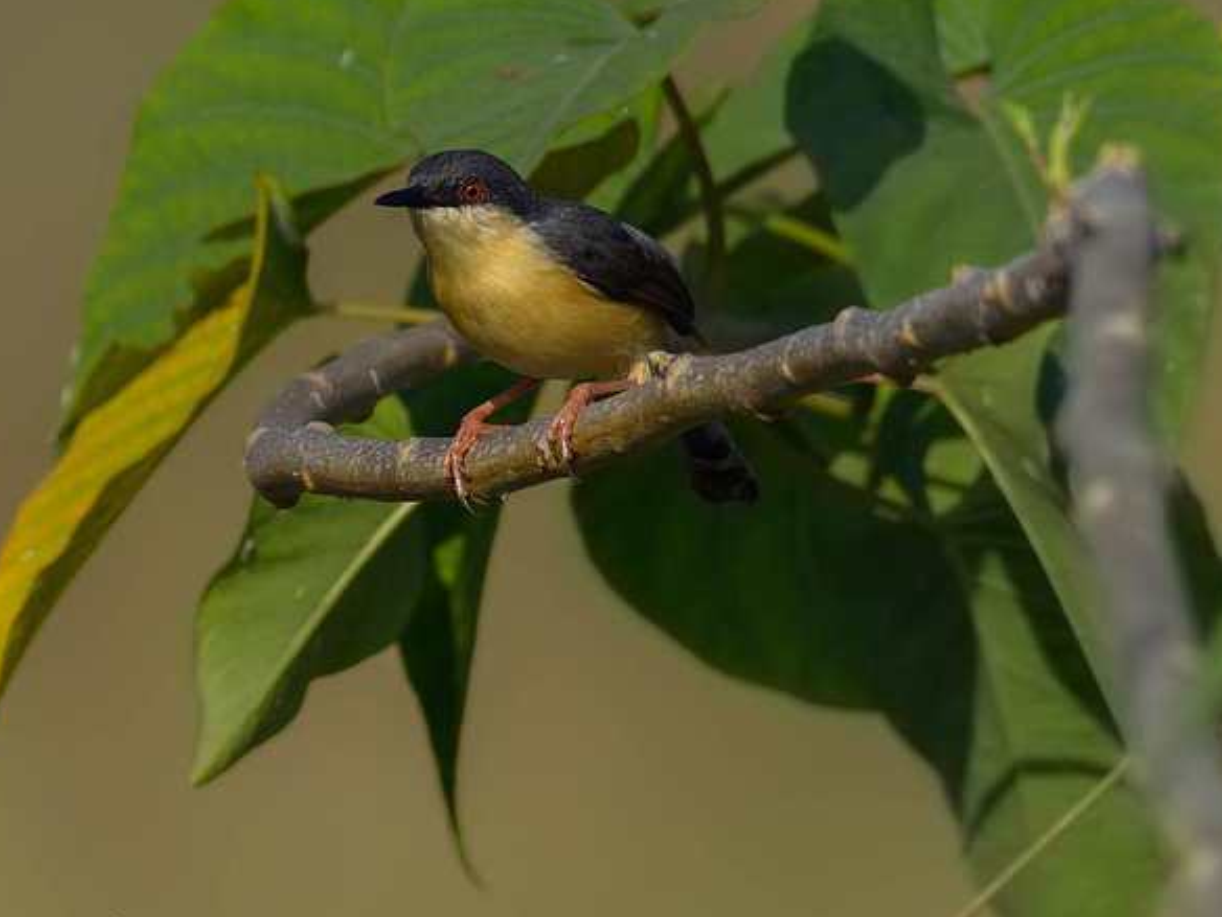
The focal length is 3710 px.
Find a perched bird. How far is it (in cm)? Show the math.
Pixel: (555, 300)
Edges: (419, 164), (752, 501)
Span in pixels = sqrt((752 - 419)^2 + (501 - 164)^2) = 474 px
Physical span: about 9.4 cm
Distance from the camera = focal length * physical span / span in pixels = 3710 * 9.4 / 474 = 73.6 cm
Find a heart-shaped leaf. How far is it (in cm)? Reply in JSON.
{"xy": [134, 442], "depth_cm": 66.0}
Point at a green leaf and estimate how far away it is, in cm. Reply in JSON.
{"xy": [988, 189], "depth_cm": 65.7}
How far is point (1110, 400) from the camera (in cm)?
39.9
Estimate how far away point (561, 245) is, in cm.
74.1
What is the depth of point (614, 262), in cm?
74.5
